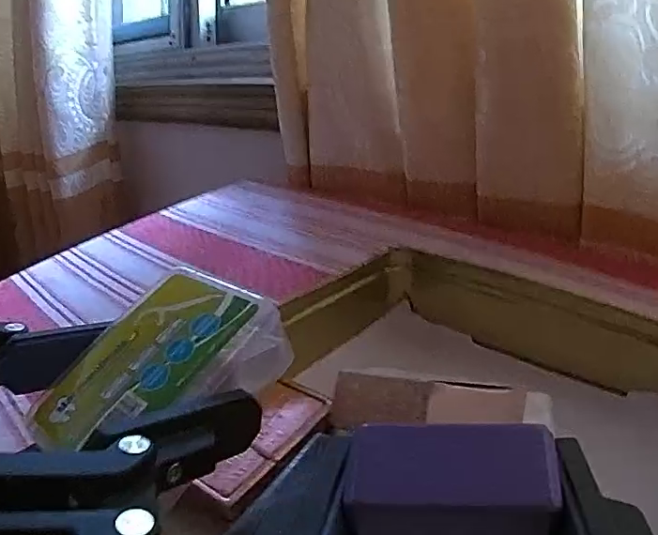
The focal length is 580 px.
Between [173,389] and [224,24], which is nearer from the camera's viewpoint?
[173,389]

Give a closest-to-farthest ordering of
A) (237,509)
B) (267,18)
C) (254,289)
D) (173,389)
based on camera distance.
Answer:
(173,389) → (237,509) → (254,289) → (267,18)

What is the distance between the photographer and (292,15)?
55.0 cm

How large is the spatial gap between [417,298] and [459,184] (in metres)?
0.192

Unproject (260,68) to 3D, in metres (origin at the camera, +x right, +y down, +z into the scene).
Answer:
(-0.099, -0.262, 0.736)

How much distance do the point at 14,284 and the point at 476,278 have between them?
1.292 ft

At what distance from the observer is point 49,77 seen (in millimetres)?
780

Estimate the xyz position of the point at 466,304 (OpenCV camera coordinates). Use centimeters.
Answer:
(7.5, 2.0, 30.8)

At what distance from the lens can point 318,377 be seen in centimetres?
29.0

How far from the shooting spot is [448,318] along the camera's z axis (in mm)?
319

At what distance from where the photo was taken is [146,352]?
16.4 centimetres

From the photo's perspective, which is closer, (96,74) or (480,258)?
(480,258)

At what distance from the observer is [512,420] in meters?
0.172

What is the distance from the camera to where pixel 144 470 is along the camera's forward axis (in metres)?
0.116

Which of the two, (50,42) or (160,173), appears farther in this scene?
(160,173)

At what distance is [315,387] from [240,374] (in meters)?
0.127

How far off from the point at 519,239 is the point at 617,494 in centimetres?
28.2

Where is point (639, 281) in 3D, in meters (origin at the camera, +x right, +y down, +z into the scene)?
(0.224, 0.008, 0.375)

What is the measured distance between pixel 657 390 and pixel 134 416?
231 millimetres

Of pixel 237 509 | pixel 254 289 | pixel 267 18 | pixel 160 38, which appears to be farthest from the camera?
pixel 160 38

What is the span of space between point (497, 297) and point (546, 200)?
17.9 centimetres

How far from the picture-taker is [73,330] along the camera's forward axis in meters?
0.176

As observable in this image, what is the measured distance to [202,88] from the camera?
2.497 feet
